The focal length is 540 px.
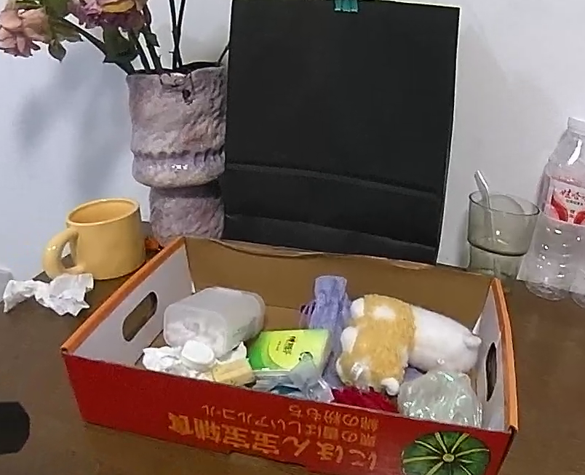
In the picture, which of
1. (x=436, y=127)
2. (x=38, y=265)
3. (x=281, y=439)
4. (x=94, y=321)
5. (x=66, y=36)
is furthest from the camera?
(x=38, y=265)

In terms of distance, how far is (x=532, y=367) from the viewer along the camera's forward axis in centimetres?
48.7

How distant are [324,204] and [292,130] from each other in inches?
3.63

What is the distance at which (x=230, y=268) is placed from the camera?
576mm

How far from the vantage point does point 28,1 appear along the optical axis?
0.535m

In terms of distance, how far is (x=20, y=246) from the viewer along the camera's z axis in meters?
0.993

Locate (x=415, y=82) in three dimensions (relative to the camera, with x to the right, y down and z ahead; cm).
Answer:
(12.4, -16.4, 53.5)

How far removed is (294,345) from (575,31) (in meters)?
0.487

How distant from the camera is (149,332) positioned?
0.505 meters

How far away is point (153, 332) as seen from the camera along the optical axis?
0.512m

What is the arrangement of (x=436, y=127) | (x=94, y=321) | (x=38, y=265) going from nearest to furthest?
1. (x=94, y=321)
2. (x=436, y=127)
3. (x=38, y=265)

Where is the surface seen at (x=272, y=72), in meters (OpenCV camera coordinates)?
(-0.021, -0.187, 0.588)

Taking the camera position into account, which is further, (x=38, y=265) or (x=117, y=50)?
(x=38, y=265)

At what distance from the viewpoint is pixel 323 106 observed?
582 millimetres

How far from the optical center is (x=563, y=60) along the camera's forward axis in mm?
564

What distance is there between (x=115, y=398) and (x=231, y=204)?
32.4 centimetres

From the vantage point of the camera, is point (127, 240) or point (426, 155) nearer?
point (426, 155)

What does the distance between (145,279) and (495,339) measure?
322mm

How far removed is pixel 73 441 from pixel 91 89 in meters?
0.604

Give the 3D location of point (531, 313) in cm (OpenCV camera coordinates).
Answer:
(28.0, 7.7, 58.9)

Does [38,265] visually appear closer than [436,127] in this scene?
No

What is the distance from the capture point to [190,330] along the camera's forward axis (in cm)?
45.1

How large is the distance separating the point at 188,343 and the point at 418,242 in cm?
28.3
